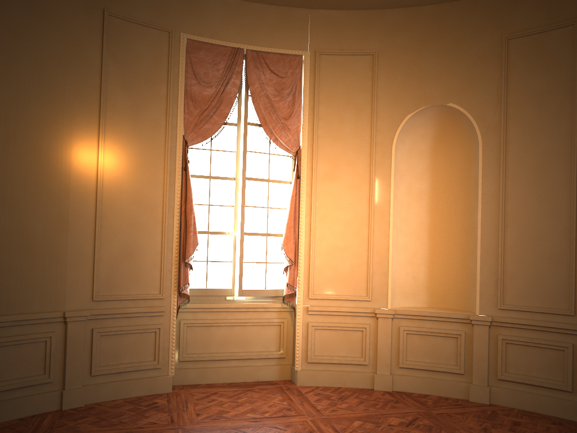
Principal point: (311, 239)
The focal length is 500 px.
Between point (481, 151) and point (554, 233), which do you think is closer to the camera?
point (554, 233)

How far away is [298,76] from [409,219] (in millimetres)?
2072

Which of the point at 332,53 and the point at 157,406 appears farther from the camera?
the point at 332,53

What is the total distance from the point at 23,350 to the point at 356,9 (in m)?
4.87

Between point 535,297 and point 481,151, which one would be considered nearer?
point 535,297

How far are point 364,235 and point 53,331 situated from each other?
3244 millimetres

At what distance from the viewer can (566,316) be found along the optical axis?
15.5 feet

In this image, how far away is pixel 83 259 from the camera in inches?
185

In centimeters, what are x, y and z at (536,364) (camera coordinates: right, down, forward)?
(220, 122, 489)

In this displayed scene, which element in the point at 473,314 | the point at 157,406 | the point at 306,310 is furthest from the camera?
the point at 306,310

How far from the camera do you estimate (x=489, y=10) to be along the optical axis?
5264mm

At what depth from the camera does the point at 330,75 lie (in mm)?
5681

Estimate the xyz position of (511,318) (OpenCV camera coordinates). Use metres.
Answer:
(2.00, 0.79, 5.00)

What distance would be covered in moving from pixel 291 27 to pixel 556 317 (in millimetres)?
4159

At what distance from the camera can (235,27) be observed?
18.1ft

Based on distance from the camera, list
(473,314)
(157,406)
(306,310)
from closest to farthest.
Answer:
1. (157,406)
2. (473,314)
3. (306,310)

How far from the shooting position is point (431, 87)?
5490 millimetres

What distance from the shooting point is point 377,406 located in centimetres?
491

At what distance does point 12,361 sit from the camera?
426cm

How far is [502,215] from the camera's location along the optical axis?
511 centimetres

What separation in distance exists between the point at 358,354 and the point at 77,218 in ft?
10.6

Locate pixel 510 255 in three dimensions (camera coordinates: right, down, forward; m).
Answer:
(2.02, 0.16, 5.07)

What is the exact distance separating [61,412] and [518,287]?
14.7 feet
